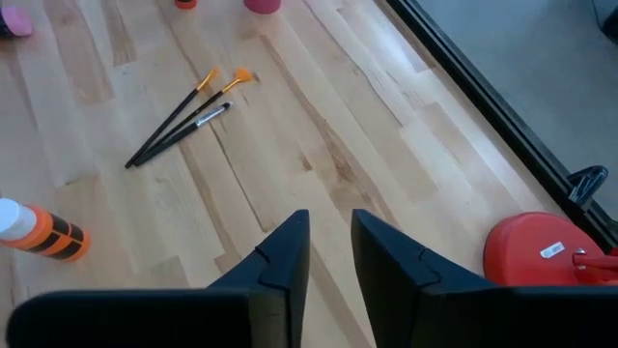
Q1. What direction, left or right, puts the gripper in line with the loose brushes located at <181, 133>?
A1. left

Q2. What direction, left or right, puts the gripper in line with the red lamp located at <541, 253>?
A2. right

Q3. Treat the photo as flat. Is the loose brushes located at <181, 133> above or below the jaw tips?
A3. above

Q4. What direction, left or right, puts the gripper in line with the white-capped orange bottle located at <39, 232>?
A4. left

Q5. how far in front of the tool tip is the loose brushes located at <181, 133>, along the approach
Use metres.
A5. 0.268

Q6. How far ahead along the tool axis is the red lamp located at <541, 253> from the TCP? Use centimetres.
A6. 19.9

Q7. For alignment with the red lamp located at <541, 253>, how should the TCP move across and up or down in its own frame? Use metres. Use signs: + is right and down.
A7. [0.251, 0.153]

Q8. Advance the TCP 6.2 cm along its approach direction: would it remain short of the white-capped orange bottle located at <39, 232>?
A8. yep

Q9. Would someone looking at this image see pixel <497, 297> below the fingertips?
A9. yep

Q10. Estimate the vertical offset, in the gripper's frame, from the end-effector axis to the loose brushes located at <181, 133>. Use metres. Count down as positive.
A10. 0.033

